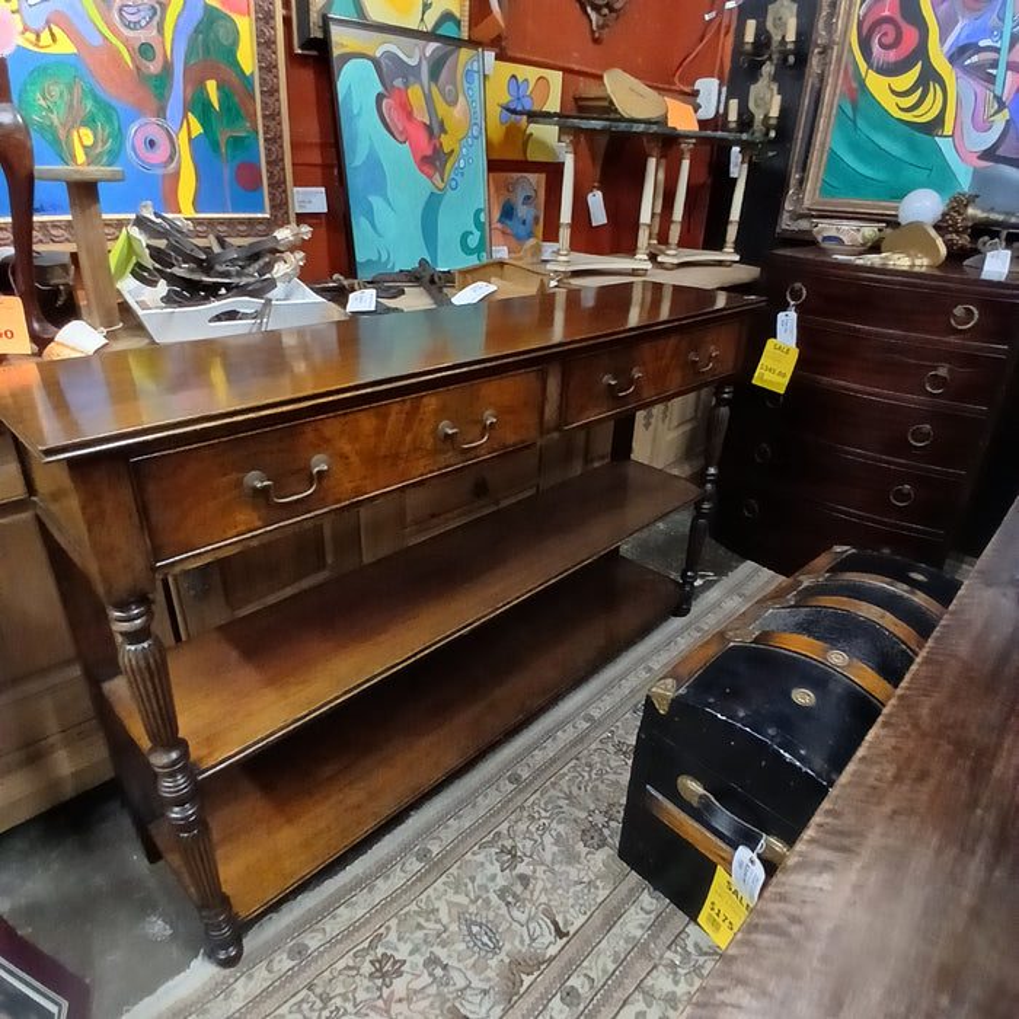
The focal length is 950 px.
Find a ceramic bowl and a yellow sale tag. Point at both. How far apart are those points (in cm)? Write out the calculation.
Ceramic bowl: at (846, 236), depth ≈ 203.0 cm
Yellow sale tag: at (722, 910), depth ≈ 125.7 cm
Gap in the image plane ≈ 119.8 cm
Depth gap = 203.0 - 125.7 = 77.3 cm
Straight-line distance = √(gap in the image plane² + depth gap²) = √(119.8² + 77.3²) = 142.6 cm
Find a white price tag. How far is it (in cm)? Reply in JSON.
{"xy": [747, 874], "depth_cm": 118.5}
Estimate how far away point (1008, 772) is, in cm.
70.6
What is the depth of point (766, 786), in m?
1.16
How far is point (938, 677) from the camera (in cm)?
77.7
